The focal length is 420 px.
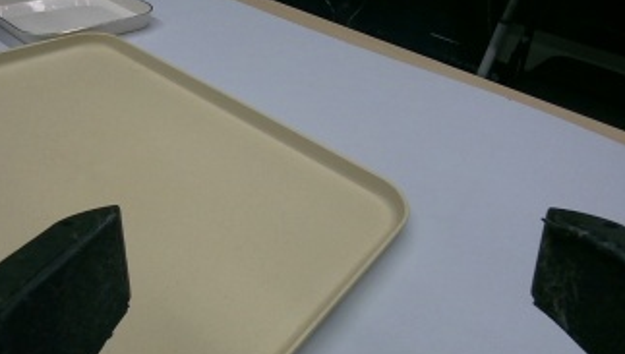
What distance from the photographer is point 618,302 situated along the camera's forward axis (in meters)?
0.070

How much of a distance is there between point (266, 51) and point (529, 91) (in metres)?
0.828

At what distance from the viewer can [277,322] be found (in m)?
0.213

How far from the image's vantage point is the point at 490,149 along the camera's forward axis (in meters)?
0.381

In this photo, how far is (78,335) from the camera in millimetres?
68

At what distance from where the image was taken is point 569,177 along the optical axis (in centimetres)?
36.6

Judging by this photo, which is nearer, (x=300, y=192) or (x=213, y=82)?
(x=300, y=192)

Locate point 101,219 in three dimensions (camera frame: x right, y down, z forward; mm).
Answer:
(-40, 8, 77)

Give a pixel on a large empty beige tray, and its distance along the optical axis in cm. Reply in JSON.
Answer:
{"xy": [124, 178], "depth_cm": 28.1}

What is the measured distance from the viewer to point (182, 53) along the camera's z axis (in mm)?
454

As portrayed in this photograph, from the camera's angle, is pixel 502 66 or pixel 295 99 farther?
pixel 502 66

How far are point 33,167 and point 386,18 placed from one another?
6.268 ft

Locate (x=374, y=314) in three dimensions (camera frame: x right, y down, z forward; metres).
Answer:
(0.034, 0.075, 0.228)

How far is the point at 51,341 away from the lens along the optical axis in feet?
0.199

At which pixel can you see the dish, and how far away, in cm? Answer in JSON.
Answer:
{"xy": [64, 2], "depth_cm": 52.5}

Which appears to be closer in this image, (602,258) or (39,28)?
(602,258)

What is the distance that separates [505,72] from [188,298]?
3.738 ft

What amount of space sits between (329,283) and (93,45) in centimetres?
36.2

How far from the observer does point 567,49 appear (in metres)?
1.290
